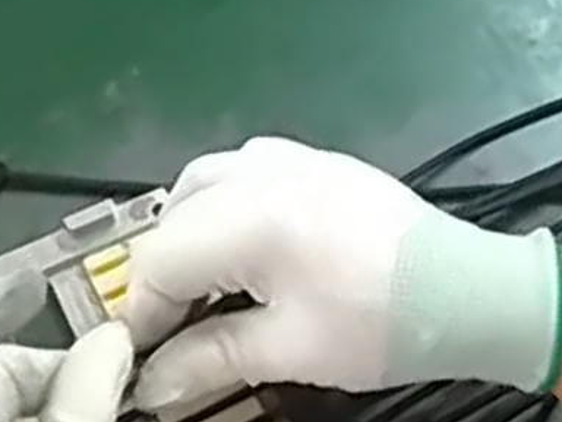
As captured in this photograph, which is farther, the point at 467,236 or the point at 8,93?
the point at 8,93

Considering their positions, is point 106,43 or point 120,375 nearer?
point 120,375

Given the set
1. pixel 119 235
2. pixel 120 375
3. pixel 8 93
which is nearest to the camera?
pixel 120 375

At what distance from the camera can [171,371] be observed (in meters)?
0.371

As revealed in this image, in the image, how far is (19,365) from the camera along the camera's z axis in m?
0.358

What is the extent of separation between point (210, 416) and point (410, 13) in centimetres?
22.7

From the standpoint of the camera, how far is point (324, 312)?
1.156ft

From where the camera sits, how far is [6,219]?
1.578 feet

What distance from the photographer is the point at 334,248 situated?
35.4 centimetres

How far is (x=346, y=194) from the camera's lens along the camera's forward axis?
37.8 centimetres

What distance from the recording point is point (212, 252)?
1.181 ft

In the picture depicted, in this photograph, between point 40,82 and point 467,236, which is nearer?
point 467,236

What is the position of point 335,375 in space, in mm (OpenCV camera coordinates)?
(17, 51, 362)

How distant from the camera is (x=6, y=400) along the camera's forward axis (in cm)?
35.0

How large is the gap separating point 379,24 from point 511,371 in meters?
0.234

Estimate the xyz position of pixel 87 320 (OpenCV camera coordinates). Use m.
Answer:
(-0.073, 0.041, 0.450)

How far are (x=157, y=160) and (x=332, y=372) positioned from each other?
0.533 feet

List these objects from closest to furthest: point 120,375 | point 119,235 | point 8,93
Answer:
point 120,375
point 119,235
point 8,93

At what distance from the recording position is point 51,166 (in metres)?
0.495

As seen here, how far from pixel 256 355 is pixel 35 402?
0.068 m

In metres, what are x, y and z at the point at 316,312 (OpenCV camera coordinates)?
(0.011, 0.031, 0.353)

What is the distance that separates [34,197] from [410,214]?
0.593 ft

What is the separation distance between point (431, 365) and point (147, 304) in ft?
0.295
